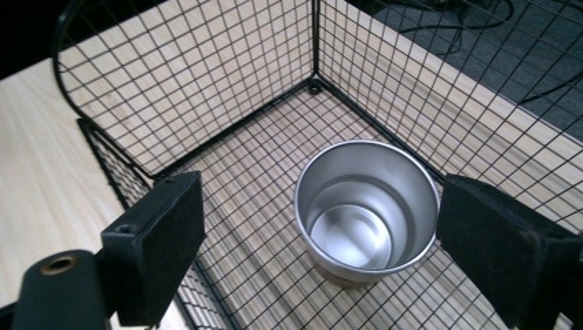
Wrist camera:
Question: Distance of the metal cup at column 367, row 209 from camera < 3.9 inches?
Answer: no

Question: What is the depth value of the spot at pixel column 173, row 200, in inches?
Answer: 2.7 inches

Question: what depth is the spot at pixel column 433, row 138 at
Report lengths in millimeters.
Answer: 280 millimeters

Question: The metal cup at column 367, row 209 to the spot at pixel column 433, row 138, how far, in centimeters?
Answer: 10.6 centimeters

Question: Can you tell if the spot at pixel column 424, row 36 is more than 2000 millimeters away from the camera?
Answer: no

